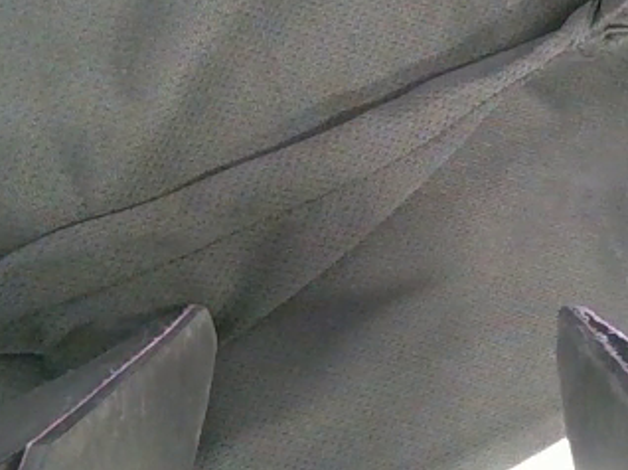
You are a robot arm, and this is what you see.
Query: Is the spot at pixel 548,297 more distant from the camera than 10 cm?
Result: yes
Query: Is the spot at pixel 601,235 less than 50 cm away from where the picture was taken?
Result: yes
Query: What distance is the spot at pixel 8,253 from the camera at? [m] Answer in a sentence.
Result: The spot at pixel 8,253 has a depth from the camera of 0.141 m.
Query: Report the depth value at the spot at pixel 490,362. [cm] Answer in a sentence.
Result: Measured from the camera, the spot at pixel 490,362 is 19.1 cm away.
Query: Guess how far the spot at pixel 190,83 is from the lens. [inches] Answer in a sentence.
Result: The z-distance from the camera to the spot at pixel 190,83 is 5.7 in.
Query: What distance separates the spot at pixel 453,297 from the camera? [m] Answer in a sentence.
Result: The depth of the spot at pixel 453,297 is 0.181 m.
